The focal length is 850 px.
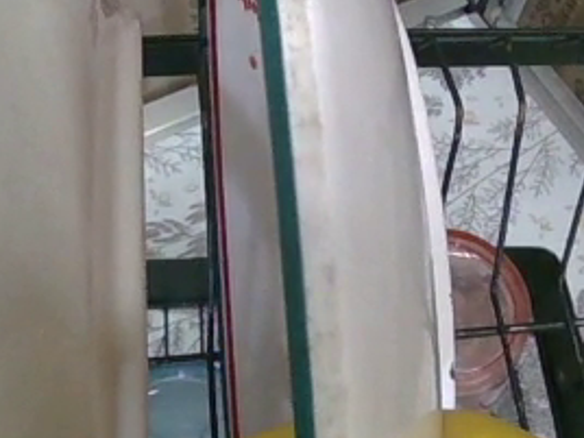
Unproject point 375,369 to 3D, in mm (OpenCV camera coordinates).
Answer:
(7, 12, 68)

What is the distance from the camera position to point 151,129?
0.519m

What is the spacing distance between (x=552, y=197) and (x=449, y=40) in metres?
0.281

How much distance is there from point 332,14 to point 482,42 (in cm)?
20.2

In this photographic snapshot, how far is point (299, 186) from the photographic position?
6.2 cm

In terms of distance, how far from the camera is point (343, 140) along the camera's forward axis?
66mm

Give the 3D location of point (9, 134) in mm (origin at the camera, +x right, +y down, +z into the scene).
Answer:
(-34, -10, 104)

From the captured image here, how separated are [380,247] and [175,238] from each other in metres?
0.422

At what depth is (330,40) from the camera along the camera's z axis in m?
0.067

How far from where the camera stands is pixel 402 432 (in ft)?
0.236

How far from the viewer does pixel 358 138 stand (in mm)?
69

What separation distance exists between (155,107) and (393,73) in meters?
0.459

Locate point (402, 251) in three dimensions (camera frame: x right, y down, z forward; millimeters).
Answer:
(10, 3, 77)

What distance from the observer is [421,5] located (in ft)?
1.965

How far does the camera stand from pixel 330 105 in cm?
6.5

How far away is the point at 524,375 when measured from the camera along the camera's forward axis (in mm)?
461
